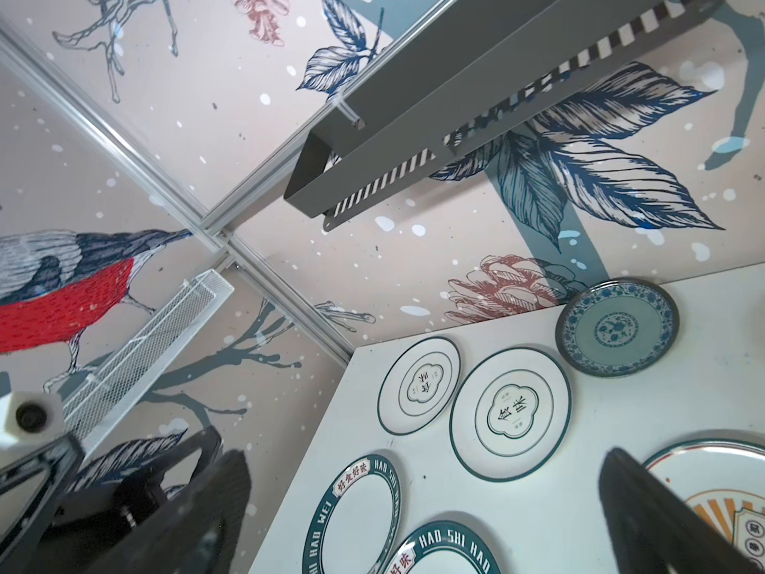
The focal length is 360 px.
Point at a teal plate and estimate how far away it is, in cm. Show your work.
Position in the image: (618, 324)
Opposite edges: (600, 283), (633, 372)
Size in pixels = √((633 − 600)² + (372 − 283)²) = 95 px
Actual size ≈ 13.3 cm
Depth = focal length × actual size / size in pixels = 360 × 13.3 / 95 = 50.4 cm
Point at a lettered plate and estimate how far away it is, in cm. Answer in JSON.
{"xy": [354, 524], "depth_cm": 52.1}
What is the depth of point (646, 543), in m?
0.078
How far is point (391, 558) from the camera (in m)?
0.445
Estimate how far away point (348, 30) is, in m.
0.431
